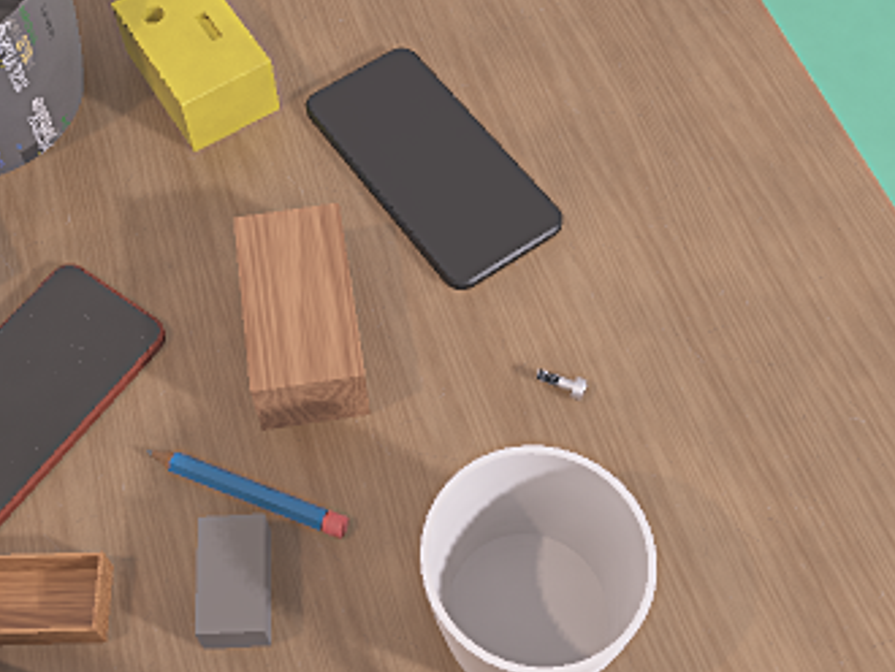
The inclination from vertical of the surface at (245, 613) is 90°.
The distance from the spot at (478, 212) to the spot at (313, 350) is 0.13m.
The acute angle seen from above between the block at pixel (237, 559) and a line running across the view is 86°.
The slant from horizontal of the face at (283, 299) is 0°.
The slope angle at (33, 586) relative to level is 1°.
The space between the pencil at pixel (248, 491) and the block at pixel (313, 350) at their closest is 0.03m.
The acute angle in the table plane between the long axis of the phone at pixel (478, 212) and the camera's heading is 36°.
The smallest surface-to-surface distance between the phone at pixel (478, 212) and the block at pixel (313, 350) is 0.03m.
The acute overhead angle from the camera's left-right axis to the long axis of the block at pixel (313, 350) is 80°.
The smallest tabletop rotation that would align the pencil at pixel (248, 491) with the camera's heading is 69°.
